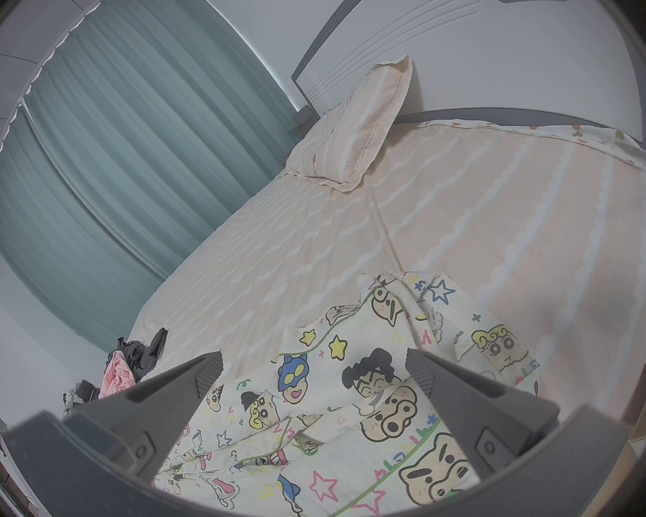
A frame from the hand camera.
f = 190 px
Query: From where the camera is, is the surface at <174, 139> the more distant one compared to the surface at <393, 146>? Write 1 for yes and 0 for no.
Result: 1
Query: Straight-line distance, the surface at <410, 139> to the surface at <326, 87> (m)? Roughly is fine.
Result: 0.67 m.
Query: Report the depth value at the surface at <297, 367>. [m] Roughly is fine.
Result: 0.19 m.
Query: From this vantage point, how far off is the surface at <239, 338> (m)? Roughly is fine.
Result: 0.30 m.
Query: What's the z-distance of the surface at <429, 415> from the camera (m)? Roughly is fine.
Result: 0.11 m.
Query: Of the surface at <410, 139> and the surface at <326, 87>, which sits deeper in the scene?
Result: The surface at <326, 87>.
Query: what's the real distance the surface at <174, 139> to the surface at <393, 146>
[m] Roughly is fine.
Result: 1.47 m.
